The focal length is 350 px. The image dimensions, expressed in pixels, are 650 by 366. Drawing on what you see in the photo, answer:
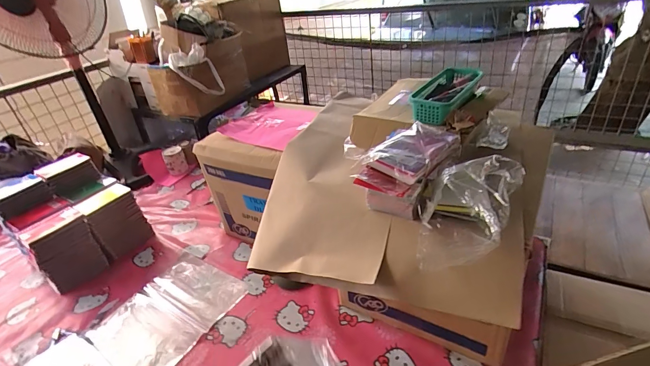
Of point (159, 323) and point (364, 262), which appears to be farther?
point (159, 323)

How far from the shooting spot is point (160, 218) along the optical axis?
1.194 m

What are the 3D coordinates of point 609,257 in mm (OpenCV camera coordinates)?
(983, 257, 1216)

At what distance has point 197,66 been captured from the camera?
140.9cm

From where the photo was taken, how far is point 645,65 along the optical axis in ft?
4.564

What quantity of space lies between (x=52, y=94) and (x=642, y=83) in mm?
2378

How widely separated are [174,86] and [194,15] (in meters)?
0.306

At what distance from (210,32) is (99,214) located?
31.74 inches

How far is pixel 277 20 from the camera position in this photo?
1.867m

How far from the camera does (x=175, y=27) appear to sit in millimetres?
1384

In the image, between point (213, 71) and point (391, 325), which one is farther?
point (213, 71)

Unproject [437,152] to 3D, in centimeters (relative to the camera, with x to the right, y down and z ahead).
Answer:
(17.9, -4.8, 56.2)

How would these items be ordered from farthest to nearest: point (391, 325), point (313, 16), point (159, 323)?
point (313, 16)
point (159, 323)
point (391, 325)

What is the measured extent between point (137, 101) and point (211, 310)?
1.192 m

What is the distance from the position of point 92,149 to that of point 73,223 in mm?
587

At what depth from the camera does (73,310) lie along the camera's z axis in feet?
2.901

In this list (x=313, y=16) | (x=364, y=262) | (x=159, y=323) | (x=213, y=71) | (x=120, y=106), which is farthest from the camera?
(x=313, y=16)

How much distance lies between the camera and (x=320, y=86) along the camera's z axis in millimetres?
2230

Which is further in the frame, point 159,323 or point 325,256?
point 159,323

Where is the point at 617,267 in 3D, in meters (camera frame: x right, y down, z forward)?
(0.990, 0.286, 1.190)

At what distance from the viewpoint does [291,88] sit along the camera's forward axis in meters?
2.200

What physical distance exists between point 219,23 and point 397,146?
1.184 m

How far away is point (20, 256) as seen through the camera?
3.516 ft
